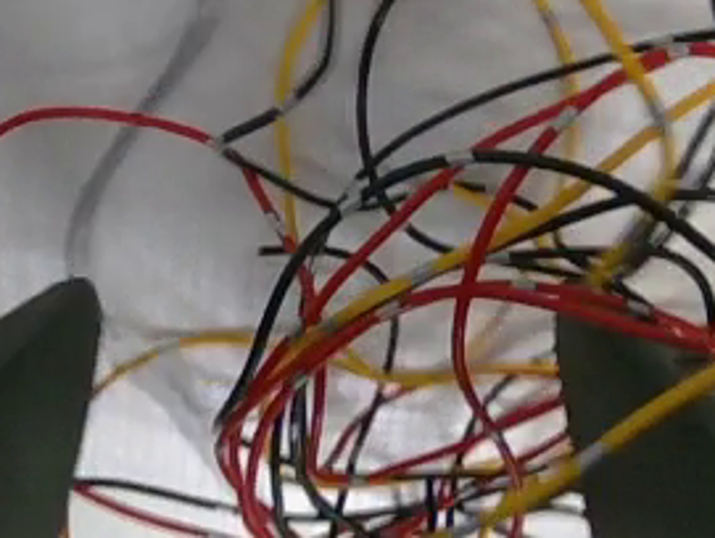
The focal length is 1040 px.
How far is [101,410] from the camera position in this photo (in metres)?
0.181

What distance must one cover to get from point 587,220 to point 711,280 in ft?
0.089

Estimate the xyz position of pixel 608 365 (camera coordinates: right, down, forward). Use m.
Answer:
(0.030, 0.012, 0.127)

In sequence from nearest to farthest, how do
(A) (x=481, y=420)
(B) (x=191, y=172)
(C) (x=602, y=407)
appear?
(C) (x=602, y=407) < (B) (x=191, y=172) < (A) (x=481, y=420)

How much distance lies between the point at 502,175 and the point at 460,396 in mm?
45

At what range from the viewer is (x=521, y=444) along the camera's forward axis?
0.625 ft

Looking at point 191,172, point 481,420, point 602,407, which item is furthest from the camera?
point 481,420

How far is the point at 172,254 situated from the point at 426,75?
0.050 metres

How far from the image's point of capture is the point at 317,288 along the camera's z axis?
0.555 ft

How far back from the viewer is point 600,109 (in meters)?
0.158

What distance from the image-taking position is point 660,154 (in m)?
0.163

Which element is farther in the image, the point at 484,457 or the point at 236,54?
the point at 484,457

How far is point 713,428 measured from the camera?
0.091 m

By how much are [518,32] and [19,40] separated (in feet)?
0.239

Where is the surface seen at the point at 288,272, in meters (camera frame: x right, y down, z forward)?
(-0.012, 0.001, 0.163)

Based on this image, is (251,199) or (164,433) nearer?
(251,199)

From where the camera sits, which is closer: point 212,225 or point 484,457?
point 212,225

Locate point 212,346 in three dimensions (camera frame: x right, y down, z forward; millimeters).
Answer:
(-26, 13, 176)

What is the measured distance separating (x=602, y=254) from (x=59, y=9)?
9.4cm

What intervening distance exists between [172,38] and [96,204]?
0.031m

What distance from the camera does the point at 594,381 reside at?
0.436ft

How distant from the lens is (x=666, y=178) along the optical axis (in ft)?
0.542

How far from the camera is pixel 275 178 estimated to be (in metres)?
0.159
